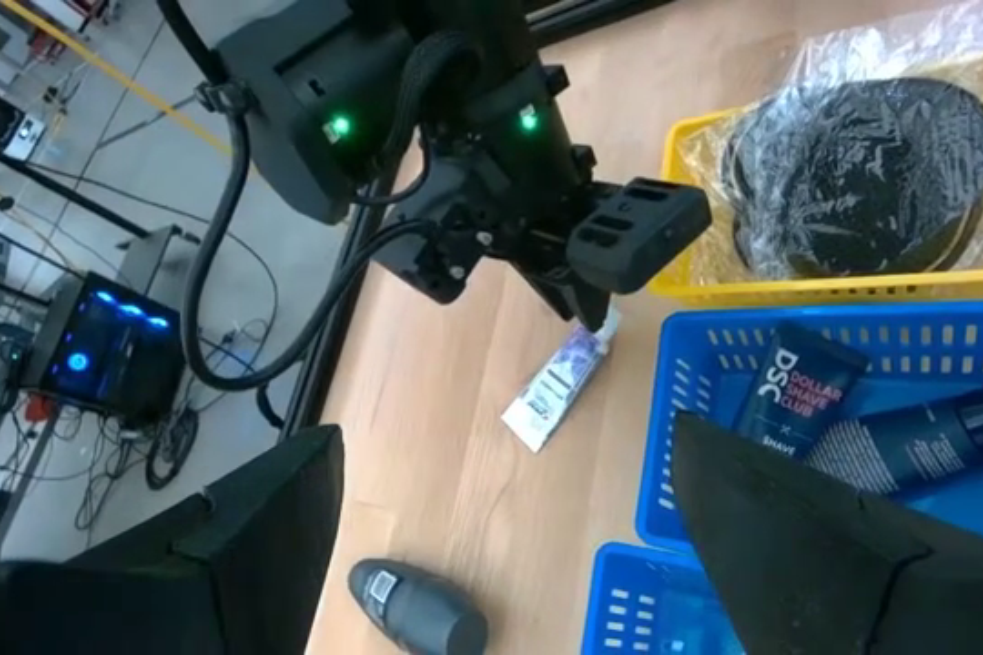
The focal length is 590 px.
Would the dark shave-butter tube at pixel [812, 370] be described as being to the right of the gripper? Yes
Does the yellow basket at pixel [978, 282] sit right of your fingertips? Yes
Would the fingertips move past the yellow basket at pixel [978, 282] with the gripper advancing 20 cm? Yes
